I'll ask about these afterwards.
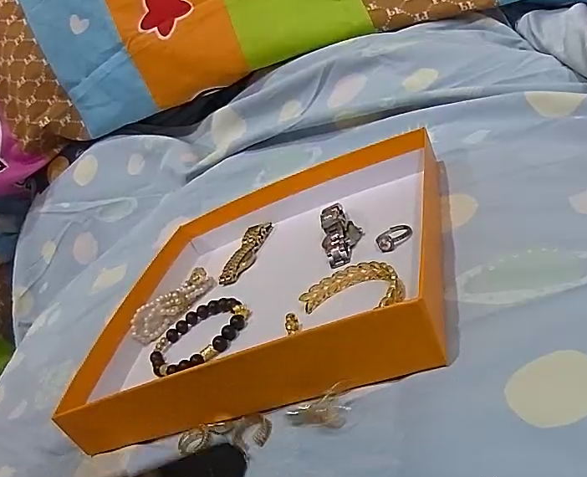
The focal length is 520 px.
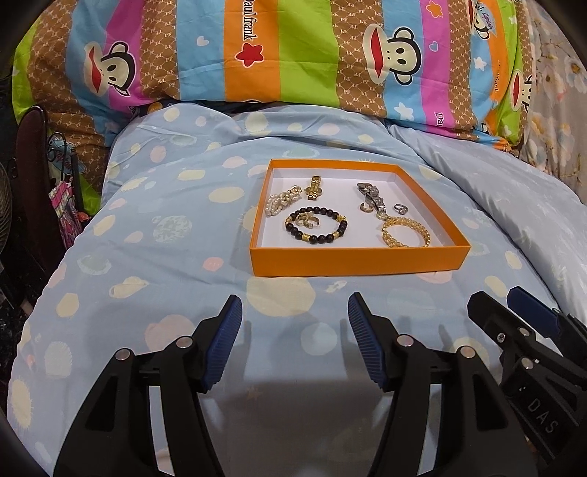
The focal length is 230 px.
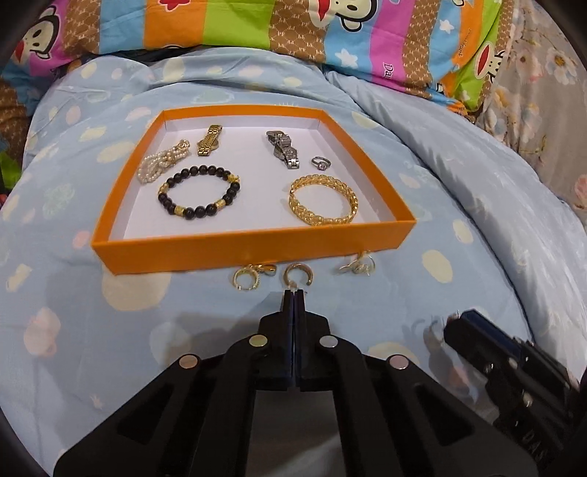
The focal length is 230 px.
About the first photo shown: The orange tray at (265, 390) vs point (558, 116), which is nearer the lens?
the orange tray at (265, 390)
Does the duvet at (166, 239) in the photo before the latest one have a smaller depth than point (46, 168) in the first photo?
yes
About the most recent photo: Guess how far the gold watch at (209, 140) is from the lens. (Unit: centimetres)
20.9 cm
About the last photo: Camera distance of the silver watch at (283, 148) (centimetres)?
21.5 cm
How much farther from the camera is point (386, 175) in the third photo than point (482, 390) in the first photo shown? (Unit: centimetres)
7.5 cm
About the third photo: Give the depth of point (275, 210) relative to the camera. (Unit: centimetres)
16.8 cm
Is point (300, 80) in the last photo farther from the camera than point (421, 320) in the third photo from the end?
yes
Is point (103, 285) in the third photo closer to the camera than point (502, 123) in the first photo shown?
yes
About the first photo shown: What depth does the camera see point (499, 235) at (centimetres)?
23.6 cm
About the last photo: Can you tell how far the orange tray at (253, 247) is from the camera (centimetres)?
12.2 cm
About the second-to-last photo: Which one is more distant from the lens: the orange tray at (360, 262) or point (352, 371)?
the orange tray at (360, 262)
